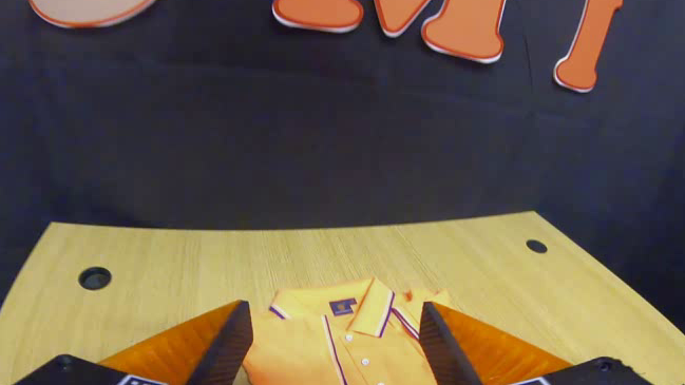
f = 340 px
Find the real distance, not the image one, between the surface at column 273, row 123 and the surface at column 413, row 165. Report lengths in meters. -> 0.28
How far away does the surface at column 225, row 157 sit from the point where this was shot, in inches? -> 20
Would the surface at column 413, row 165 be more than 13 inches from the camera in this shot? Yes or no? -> Yes
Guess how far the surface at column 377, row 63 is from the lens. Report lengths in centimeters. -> 48
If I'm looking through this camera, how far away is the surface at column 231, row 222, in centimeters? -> 60
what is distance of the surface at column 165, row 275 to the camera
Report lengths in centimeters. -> 47
